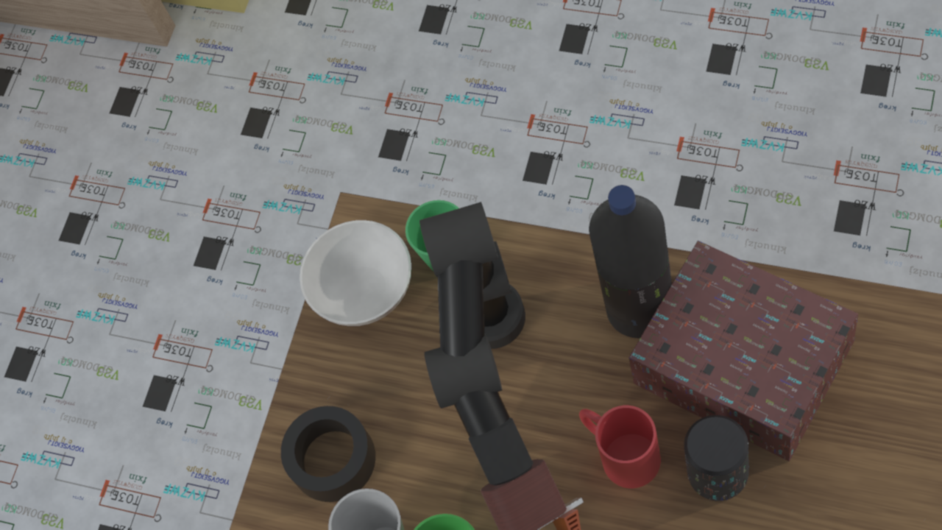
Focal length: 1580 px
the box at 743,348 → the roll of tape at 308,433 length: 0.56 m
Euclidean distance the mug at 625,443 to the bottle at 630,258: 0.27 m
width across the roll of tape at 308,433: 0.11 m
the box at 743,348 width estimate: 0.22 m
